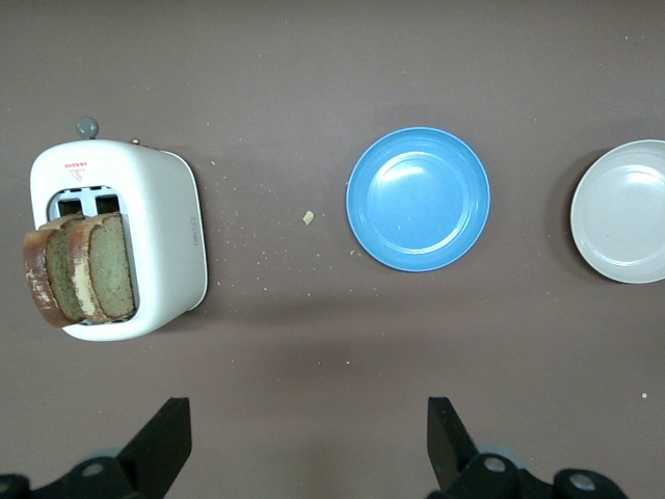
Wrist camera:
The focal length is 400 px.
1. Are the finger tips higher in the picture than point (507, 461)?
yes
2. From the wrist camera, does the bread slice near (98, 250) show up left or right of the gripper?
left
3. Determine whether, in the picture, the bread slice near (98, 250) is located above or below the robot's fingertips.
above
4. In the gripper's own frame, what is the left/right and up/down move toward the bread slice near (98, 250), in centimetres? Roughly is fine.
left: 22, then up: 5
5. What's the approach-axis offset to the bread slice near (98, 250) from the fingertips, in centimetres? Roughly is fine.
22
